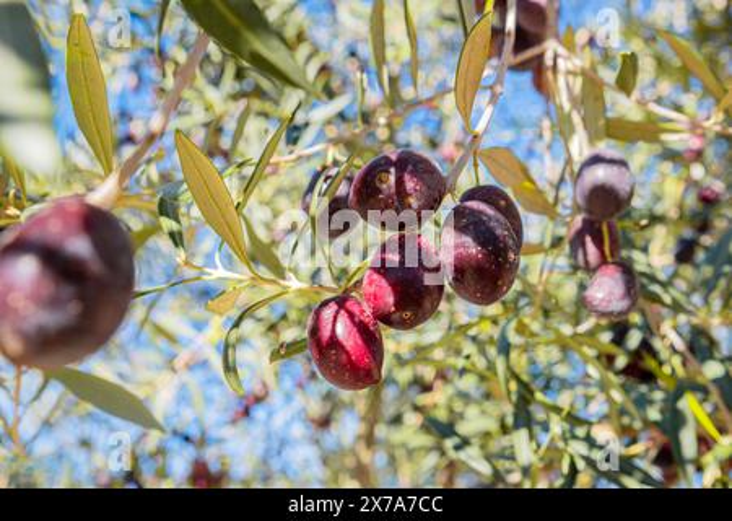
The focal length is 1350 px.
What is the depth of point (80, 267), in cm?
24.4
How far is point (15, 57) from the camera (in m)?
0.24
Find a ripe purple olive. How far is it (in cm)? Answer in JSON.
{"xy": [479, 253], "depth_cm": 32.8}
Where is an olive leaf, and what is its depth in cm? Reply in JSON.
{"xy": [90, 91], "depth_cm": 31.2}
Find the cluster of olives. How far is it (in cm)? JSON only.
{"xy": [410, 261], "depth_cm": 33.7}
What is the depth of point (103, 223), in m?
0.25
